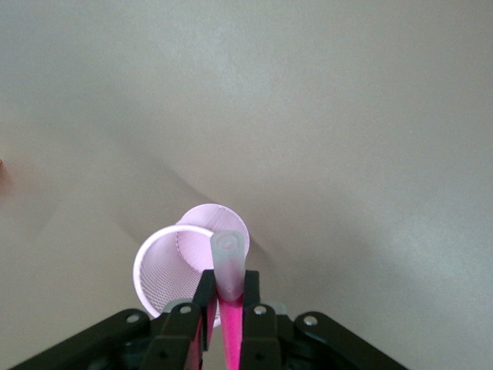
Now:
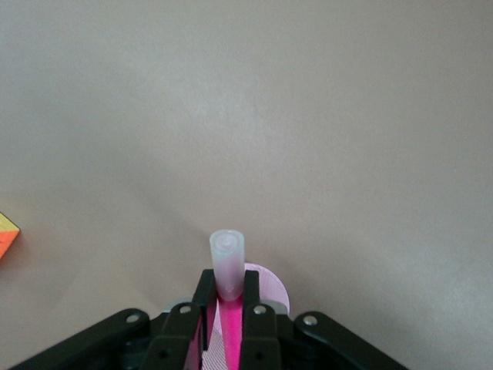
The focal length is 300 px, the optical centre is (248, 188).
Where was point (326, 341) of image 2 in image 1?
on the gripper
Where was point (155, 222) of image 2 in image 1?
[133, 162]
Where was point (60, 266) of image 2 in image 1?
[42, 198]
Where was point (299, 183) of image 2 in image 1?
[272, 133]
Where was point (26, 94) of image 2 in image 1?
out of view
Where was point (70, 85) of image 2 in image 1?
[42, 12]
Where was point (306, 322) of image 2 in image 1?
on the gripper
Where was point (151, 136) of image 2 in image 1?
[129, 76]
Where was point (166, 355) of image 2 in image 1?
on the gripper
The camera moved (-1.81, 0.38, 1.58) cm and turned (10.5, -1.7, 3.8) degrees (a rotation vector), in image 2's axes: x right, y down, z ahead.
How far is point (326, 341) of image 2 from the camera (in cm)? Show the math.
Match in image 1: it moves with the camera, so can't triangulate
Depth by eye ≈ 9.8 cm
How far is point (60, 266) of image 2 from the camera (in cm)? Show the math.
Match in image 1: (42, 198)
Lens distortion: small
With the camera's turn undone = (42, 198) rotated by (-10.5, 1.7, -3.8) degrees = (52, 267)
Shift in x = 52 - 60 = -8 px, too small to triangulate
Depth by eye ≈ 31.2 cm
